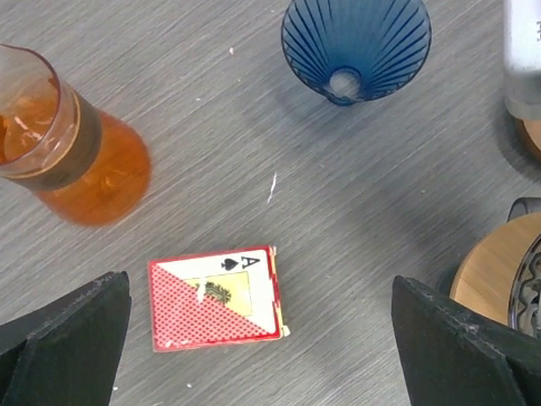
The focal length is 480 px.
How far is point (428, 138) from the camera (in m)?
0.37
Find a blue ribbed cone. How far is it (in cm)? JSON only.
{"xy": [357, 25], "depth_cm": 34.4}
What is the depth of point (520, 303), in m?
0.20
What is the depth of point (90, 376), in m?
0.12
